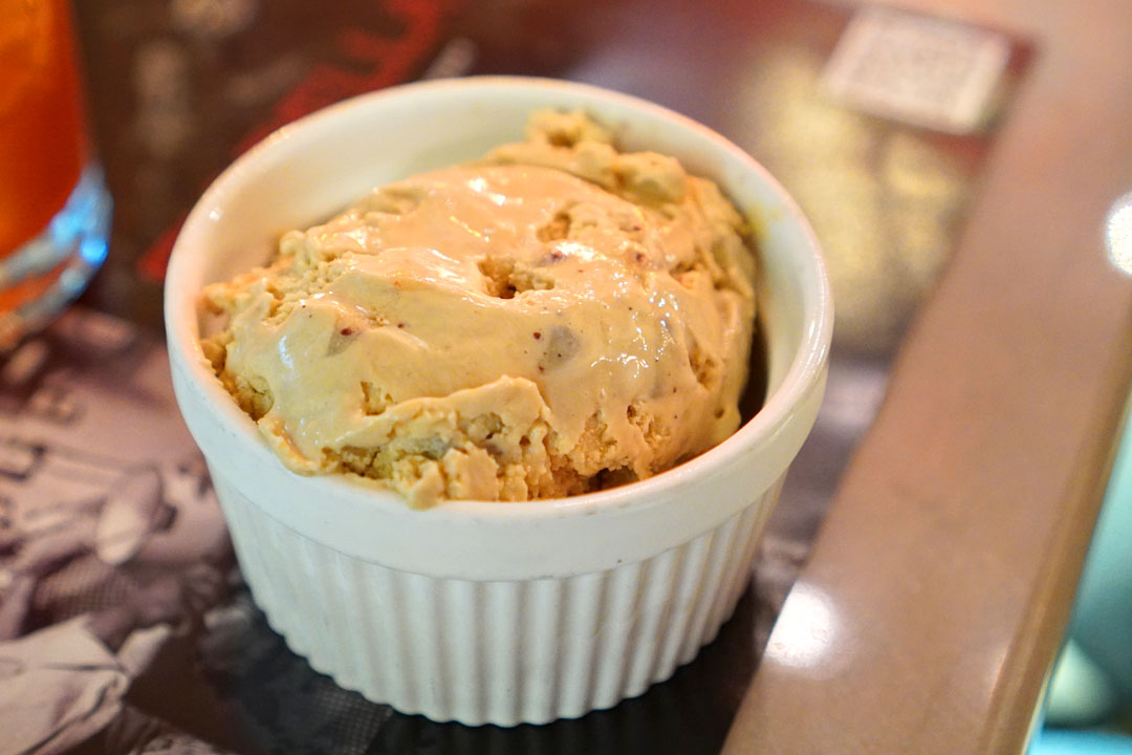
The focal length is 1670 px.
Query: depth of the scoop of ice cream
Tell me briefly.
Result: Close to 0.215 m.
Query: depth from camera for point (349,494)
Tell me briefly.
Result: Depth: 0.205 m.
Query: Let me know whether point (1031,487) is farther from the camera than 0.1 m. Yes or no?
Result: yes
